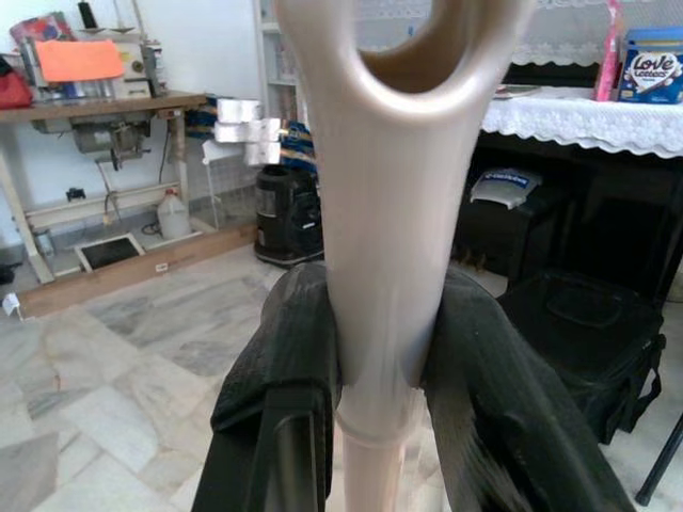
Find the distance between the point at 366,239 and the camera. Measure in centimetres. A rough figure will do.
7 centimetres
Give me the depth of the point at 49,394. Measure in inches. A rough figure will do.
49 inches
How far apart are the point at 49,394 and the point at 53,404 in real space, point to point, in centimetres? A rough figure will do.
5 centimetres
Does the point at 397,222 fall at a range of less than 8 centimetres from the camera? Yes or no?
yes
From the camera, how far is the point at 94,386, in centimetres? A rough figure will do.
127 centimetres
